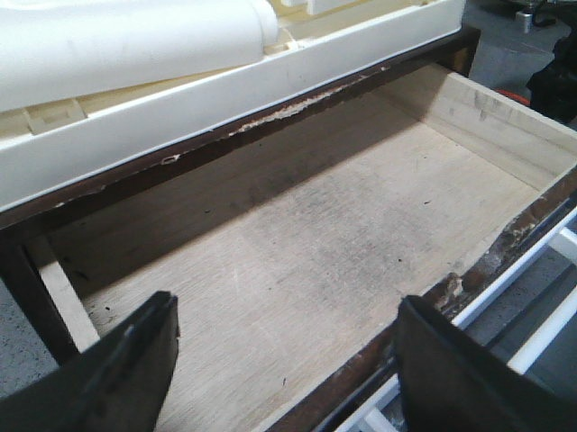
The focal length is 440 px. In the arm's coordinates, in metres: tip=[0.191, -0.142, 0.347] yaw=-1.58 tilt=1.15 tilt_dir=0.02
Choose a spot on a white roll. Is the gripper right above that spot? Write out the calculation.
White roll: at (65, 49)
Going straight down, the gripper lands at: (288, 400)
Offset right in the picture: about -0.085 m
Offset up in the picture: about 0.098 m
Picture right, in the arm's axes = (cos(yaw), sin(yaw)) = (cos(-1.58), sin(-1.58)) = (-0.009, -1.000)
Picture up, in the arm's axes = (-sin(yaw), cos(yaw)) = (1.000, -0.009)
Move = offset right * picture right + offset up * picture up = -0.085 * (-0.009, -1.000) + 0.098 * (1.000, -0.009) = (0.099, 0.084) m
New position = tip + move = (0.191, -0.142) + (0.099, 0.084) = (0.290, -0.058) m
Distance to move = sqrt(0.099^2 + 0.084^2) = 0.130 m
Lined up (within 0.02 m)? 0.130 >= 0.02, so no
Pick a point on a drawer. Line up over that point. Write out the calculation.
Drawer: at (289, 245)
Going straight down, the gripper lands at: (288, 400)
Offset right in the picture: about -0.001 m
Offset up in the picture: about 0.121 m
Picture right, in the arm's axes = (cos(yaw), sin(yaw)) = (cos(-1.58), sin(-1.58)) = (-0.009, -1.000)
Picture up, in the arm's axes = (-sin(yaw), cos(yaw)) = (1.000, -0.009)
Move = offset right * picture right + offset up * picture up = -0.001 * (-0.009, -1.000) + 0.121 * (1.000, -0.009) = (0.121, 0.000) m
New position = tip + move = (0.191, -0.142) + (0.121, 0.000) = (0.312, -0.142) m
Distance to move = sqrt(0.121^2 + 0.000^2) = 0.121 m
Lined up before the move (within 0.02 m)? 0.121 >= 0.02, so no
